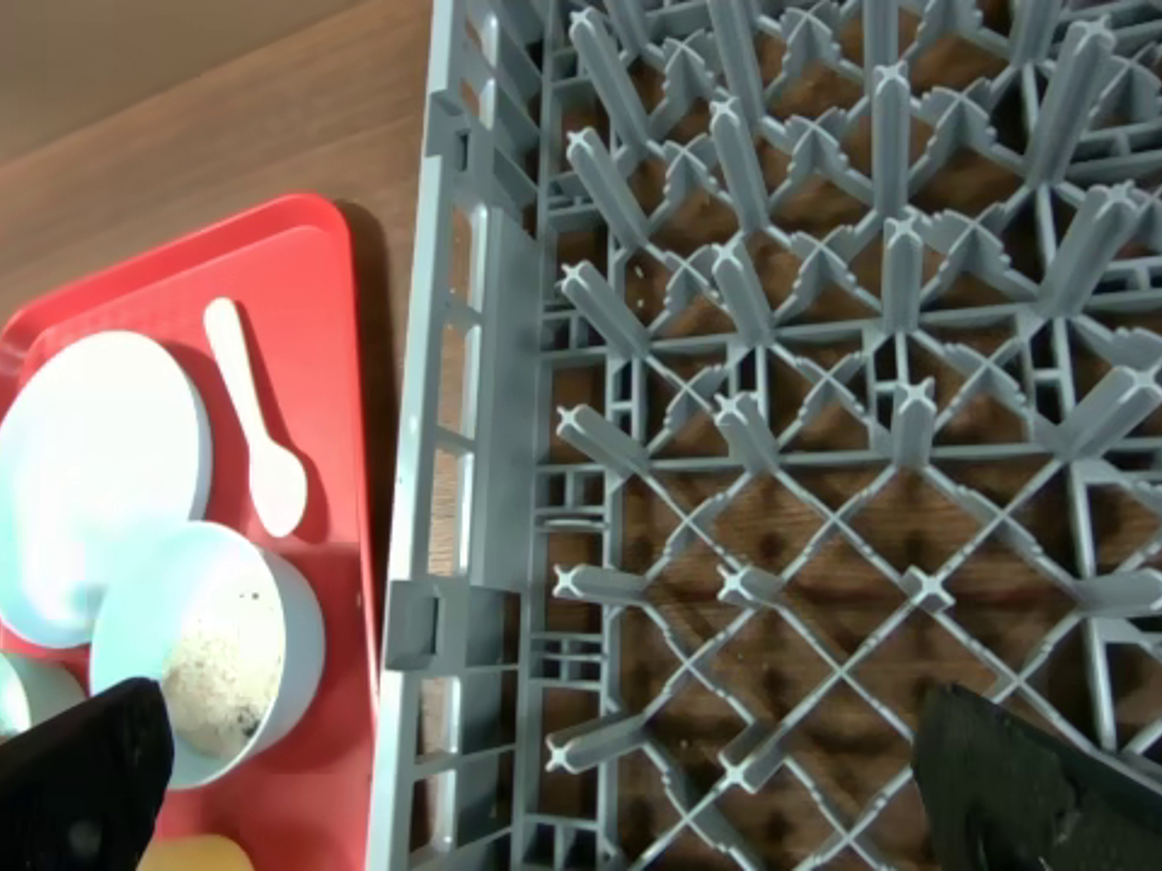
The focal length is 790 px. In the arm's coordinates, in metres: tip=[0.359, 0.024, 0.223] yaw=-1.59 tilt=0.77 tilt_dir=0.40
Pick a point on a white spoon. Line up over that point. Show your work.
White spoon: at (277, 475)
Spot straight below the gripper: (761, 669)
Gap right in the image ≈ -0.238 m
Gap up in the image ≈ 0.091 m
Image right, in the arm's axes = (cos(yaw), sin(yaw)) = (cos(-1.59), sin(-1.59)) = (-0.019, -1.000)
Image up, in the arm's axes = (-sin(yaw), cos(yaw)) = (1.000, -0.019)
Move = gap right × image right + gap up × image up = -0.238 × (-0.019, -1.000) + 0.091 × (1.000, -0.019) = (0.096, 0.236) m
Target = tip + move = (0.359, 0.024) + (0.096, 0.236) = (0.455, 0.260) m
Length of the move = √(0.096² + 0.236²) = 0.255 m
Lined up already (within 0.02 m)? 0.255 ≥ 0.02, so no
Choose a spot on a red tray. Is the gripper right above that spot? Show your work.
Red tray: at (267, 257)
Spot straight below the gripper: (761, 669)
Gap right in the image ≈ -0.265 m
Gap up in the image ≈ 0.224 m
Image right, in the arm's axes = (cos(yaw), sin(yaw)) = (cos(-1.59), sin(-1.59)) = (-0.019, -1.000)
Image up, in the arm's axes = (-sin(yaw), cos(yaw)) = (1.000, -0.019)
Move = gap right × image right + gap up × image up = -0.265 × (-0.019, -1.000) + 0.224 × (1.000, -0.019) = (0.229, 0.261) m
Target = tip + move = (0.359, 0.024) + (0.229, 0.261) = (0.588, 0.285) m
Length of the move = √(0.229² + 0.261²) = 0.347 m
Lined up (within 0.02 m)? 0.347 ≥ 0.02, so no
